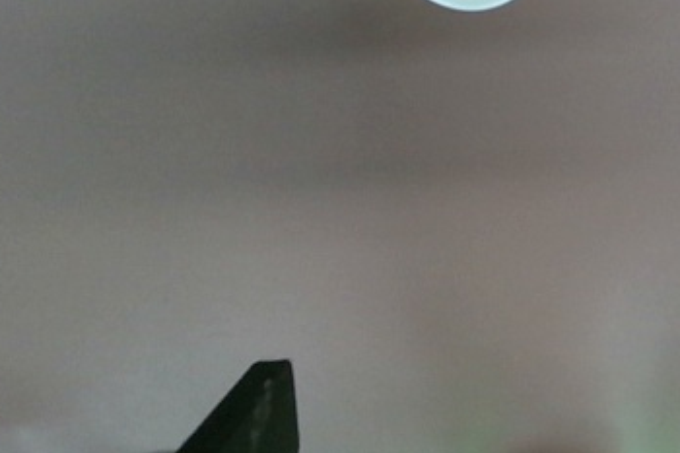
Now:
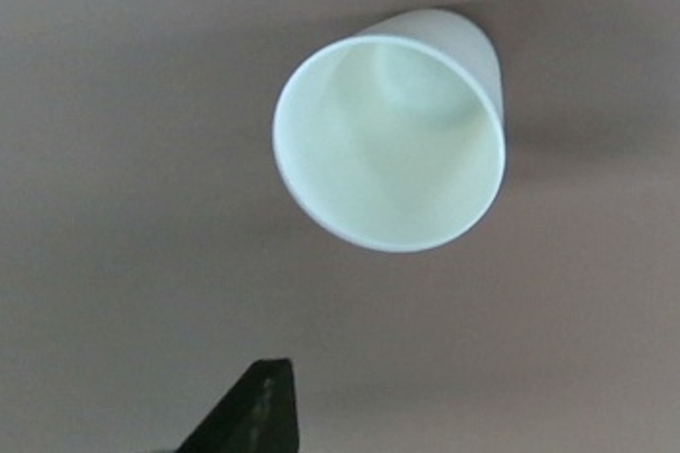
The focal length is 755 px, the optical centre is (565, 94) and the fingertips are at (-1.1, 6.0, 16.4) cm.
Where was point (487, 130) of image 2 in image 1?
out of view
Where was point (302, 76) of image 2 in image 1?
out of view
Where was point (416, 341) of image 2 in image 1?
[463, 109]
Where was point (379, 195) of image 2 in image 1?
out of view
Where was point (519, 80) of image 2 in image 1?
out of view
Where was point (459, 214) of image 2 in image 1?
out of view
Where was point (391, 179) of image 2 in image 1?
out of view
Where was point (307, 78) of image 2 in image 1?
out of view
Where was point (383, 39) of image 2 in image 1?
out of view
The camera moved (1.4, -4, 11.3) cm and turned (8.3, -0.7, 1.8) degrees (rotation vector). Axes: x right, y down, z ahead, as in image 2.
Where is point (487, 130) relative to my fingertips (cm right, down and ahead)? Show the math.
Match in image 1: out of view, so can't triangulate
Estimated depth ≈ 28.9 cm
Right of the camera = (x - centre x) · depth / focal length = (487 - 565) · 28.9 / 755 = -3.0 cm
Down from the camera = (y - centre y) · depth / focal length = (130 - 94) · 28.9 / 755 = 1.4 cm
From the fingertips = (right, down, depth) - fingertips = (-3.0, 1.4, 28.9) - (-1.1, 6.0, 16.4) = (-1.9, -4.6, 12.5) cm
If I closed now, would that point be between the fingertips? no
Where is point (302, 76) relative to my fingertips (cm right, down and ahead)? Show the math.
Match in image 1: out of view, so can't triangulate
Estimated depth ≈ 24.2 cm
Right of the camera = (x - centre x) · depth / focal length = (302 - 565) · 24.2 / 755 = -8.4 cm
Down from the camera = (y - centre y) · depth / focal length = (76 - 94) · 24.2 / 755 = -0.6 cm
From the fingertips = (right, down, depth) - fingertips = (-8.4, -0.6, 24.2) - (-1.1, 6.0, 16.4) = (-7.3, -6.6, 7.8) cm
If I closed now, would that point be between the fingertips? no
